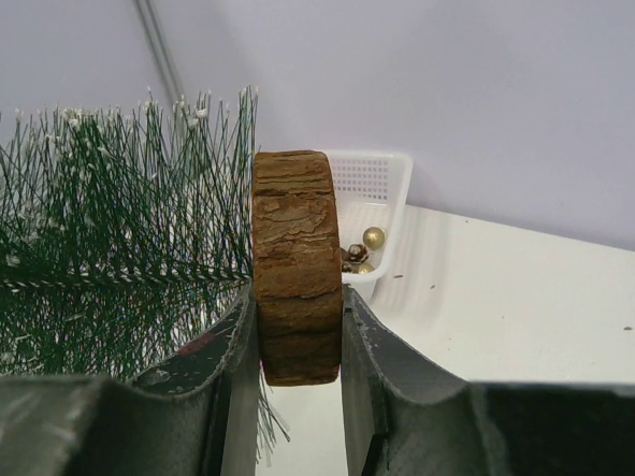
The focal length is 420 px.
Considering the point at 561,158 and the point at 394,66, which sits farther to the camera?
the point at 394,66

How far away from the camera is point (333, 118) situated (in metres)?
0.830

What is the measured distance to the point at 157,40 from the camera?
0.929m

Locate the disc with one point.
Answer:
[294,257]

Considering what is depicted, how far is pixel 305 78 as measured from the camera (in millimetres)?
809

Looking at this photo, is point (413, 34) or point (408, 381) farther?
point (413, 34)

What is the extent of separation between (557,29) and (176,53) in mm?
758

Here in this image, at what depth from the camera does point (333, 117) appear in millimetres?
828

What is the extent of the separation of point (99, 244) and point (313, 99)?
72.6 cm

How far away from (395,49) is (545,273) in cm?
43.0

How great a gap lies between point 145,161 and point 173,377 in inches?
4.33

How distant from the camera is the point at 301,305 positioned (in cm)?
12.4

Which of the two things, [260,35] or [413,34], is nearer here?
[413,34]

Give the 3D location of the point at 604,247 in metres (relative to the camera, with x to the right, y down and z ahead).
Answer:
(0.468, 0.016, 0.681)

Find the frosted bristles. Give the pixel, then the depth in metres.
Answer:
(101,235), 0.160 metres

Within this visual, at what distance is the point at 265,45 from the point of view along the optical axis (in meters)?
0.811

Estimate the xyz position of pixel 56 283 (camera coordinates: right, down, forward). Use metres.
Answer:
(-0.102, 0.018, 0.162)

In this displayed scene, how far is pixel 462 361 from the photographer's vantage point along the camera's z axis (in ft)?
1.817

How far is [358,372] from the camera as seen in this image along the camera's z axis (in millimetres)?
90
